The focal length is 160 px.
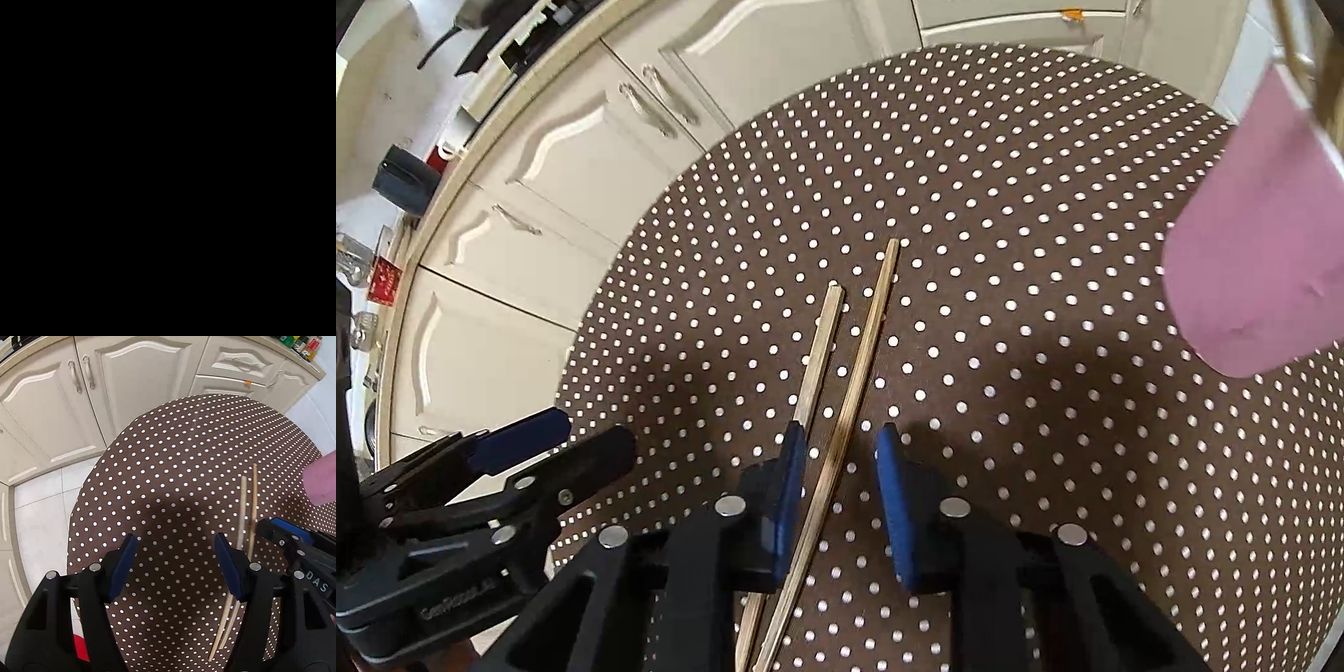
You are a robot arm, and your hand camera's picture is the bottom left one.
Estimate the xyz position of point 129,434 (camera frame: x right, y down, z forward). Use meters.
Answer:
(-0.046, -0.083, 0.176)

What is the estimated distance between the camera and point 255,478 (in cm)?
18.5

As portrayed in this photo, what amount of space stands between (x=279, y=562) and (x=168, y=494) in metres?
0.175

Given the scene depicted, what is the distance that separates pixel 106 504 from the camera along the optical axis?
157 mm

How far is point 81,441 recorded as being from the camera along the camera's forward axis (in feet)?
2.167

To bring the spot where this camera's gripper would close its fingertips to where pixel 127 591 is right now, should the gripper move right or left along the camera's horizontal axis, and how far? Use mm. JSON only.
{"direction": "left", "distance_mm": 48}

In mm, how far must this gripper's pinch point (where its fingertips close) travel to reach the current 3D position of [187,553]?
38

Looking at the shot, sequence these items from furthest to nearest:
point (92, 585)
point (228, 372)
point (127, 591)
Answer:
point (228, 372) > point (127, 591) > point (92, 585)

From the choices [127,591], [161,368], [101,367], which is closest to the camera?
[127,591]

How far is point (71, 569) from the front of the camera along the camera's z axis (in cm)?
13.8

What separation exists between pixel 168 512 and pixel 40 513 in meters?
0.996

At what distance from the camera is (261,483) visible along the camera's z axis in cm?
18.7

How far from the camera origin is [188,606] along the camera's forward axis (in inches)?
5.76

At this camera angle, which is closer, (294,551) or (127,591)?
(294,551)

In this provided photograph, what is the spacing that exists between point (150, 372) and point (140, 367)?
4.3 centimetres

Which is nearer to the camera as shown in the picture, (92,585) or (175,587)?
(92,585)

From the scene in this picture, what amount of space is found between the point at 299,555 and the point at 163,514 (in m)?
0.129

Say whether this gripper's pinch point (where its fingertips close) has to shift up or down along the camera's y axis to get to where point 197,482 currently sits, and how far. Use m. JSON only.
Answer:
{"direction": "up", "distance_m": 0.052}

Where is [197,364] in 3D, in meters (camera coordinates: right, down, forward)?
(0.101, -0.489, 0.396)

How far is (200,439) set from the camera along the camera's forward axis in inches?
7.34

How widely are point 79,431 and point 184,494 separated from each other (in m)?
0.665

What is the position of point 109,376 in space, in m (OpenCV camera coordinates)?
(-0.197, -0.408, 0.369)

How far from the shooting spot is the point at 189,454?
18.0 centimetres

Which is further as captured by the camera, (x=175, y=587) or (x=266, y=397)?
(x=266, y=397)

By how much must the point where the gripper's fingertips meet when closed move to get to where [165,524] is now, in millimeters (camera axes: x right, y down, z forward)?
(-8, -7, 29)

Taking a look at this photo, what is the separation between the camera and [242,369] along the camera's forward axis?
16.56 inches

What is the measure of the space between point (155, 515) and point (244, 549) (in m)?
0.109
